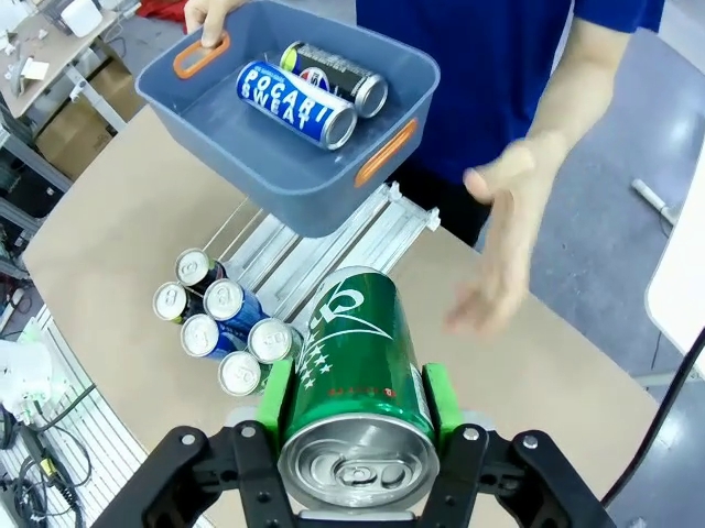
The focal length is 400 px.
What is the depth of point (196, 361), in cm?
59.2
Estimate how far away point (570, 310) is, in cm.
143.1
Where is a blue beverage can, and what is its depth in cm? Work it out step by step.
Location: (231, 305)
Edge pixels: (222, 323), (246, 291)
Apparent size = √((246 - 222)² + (323 - 291)²) = 40 px
Physical size ≈ 4.8 cm
Depth = focal length × physical size / apparent size = 400 × 4.8 / 40 = 48.0 cm
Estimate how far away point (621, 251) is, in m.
1.478
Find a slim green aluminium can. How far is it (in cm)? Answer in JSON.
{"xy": [358, 451], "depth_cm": 10.4}
